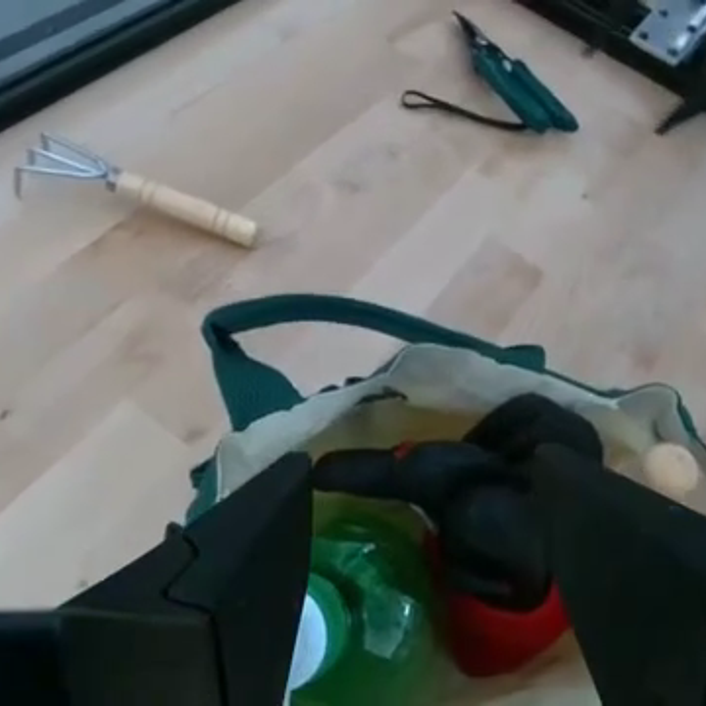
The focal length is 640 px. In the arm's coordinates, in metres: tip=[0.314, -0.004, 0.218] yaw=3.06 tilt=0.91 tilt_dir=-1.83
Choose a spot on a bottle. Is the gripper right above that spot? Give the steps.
Bottle: at (365, 648)
Spot straight below the gripper: (322, 585)
Gap right in the picture ~ 0.019 m
Gap up in the picture ~ -0.014 m
Picture right, in the arm's axes = (cos(yaw), sin(yaw)) = (cos(3.06), sin(3.06)) = (-0.997, 0.082)
Picture up, in the arm's axes = (-sin(yaw), cos(yaw)) = (-0.082, -0.997)
Move = gap right * picture right + gap up * picture up = 0.019 * (-0.997, 0.082) + (-0.014) * (-0.082, -0.997) = (-0.018, 0.016) m
Target = tip + move = (0.314, -0.004) + (-0.018, 0.016) = (0.296, 0.012) m
Length of the move = sqrt((-0.018)**2 + 0.016**2) = 0.024 m
Lined up (within 0.02 m)? 0.024 >= 0.02, so no
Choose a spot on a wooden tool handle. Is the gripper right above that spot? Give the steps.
Wooden tool handle: at (195, 212)
Spot straight below the gripper: (322, 585)
Gap right in the picture ~ -0.069 m
Gap up in the picture ~ 0.246 m
Picture right, in the arm's axes = (cos(yaw), sin(yaw)) = (cos(3.06), sin(3.06)) = (-0.997, 0.082)
Picture up, in the arm's axes = (-sin(yaw), cos(yaw)) = (-0.082, -0.997)
Move = gap right * picture right + gap up * picture up = -0.069 * (-0.997, 0.082) + 0.246 * (-0.082, -0.997) = (0.049, -0.251) m
Target = tip + move = (0.314, -0.004) + (0.049, -0.251) = (0.363, -0.255) m
Length of the move = sqrt(0.049**2 + (-0.251)**2) = 0.256 m
Lined up (within 0.02 m)? 0.256 >= 0.02, so no
